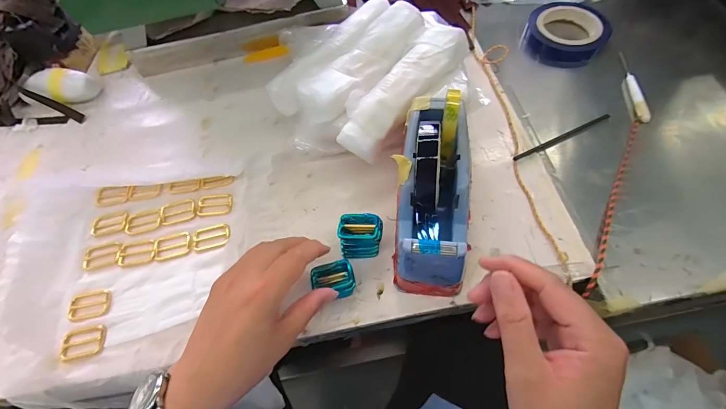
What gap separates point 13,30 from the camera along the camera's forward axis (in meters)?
0.546

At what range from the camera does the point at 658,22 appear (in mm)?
586

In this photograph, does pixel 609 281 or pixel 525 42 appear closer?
pixel 609 281

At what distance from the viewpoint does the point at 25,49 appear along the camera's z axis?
0.558 m

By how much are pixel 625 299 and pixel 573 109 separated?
359mm

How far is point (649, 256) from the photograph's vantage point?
0.369 m

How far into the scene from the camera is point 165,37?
1.844ft

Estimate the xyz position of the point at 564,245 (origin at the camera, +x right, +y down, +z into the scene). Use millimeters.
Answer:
(225, 46, 387)

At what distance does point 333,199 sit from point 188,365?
24.3 cm

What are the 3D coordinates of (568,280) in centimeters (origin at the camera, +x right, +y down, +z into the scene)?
(21.7, 8.1, 36.7)

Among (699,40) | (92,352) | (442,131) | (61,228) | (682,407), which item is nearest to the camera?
(442,131)

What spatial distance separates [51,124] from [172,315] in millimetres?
434

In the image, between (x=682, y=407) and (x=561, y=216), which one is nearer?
(x=561, y=216)

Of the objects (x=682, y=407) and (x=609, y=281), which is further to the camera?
(x=682, y=407)

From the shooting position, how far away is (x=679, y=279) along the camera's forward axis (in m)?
0.353

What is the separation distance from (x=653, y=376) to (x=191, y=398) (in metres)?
0.823

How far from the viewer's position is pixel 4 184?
0.485 meters

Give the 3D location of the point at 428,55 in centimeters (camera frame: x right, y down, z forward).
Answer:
(8.1, -18.4, 42.8)

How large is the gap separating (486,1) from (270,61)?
38.1 cm

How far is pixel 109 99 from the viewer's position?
1.898ft

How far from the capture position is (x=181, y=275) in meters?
0.413

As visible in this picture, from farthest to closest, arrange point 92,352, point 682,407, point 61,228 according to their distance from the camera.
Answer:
point 682,407
point 61,228
point 92,352

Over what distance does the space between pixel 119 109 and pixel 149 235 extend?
0.262m
